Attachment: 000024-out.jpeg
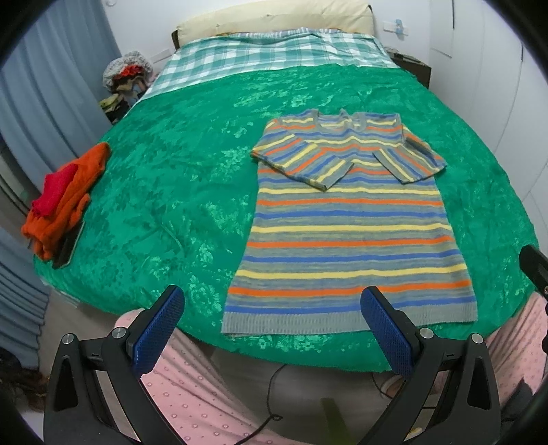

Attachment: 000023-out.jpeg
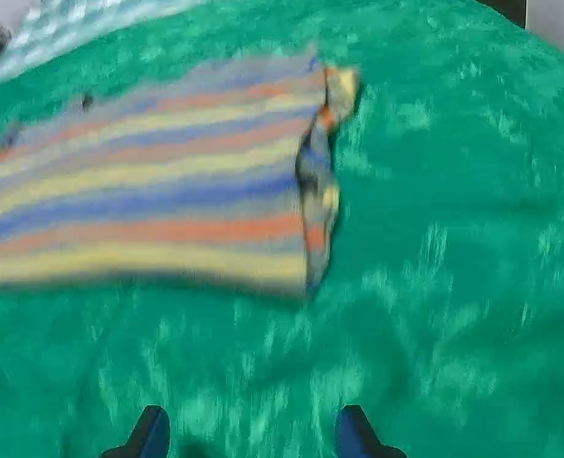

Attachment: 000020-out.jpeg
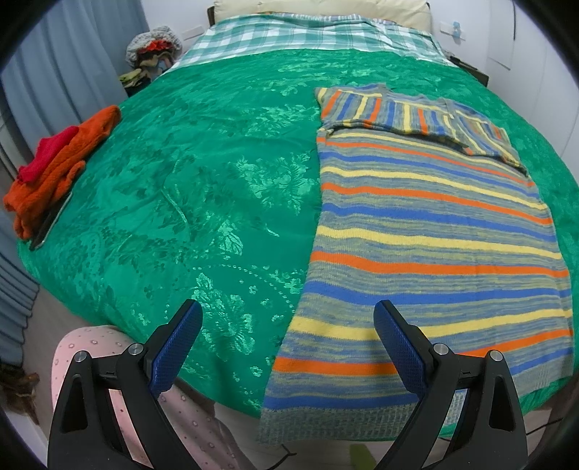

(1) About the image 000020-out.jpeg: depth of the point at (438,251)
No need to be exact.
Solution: 16 cm
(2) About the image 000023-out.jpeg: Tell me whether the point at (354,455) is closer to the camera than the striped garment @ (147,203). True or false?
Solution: True
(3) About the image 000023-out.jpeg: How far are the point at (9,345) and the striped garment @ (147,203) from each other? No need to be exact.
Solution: 13 cm
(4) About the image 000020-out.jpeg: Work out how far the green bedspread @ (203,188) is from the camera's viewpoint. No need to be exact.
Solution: 24 cm
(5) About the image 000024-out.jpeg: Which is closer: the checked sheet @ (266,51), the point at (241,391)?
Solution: The point at (241,391)
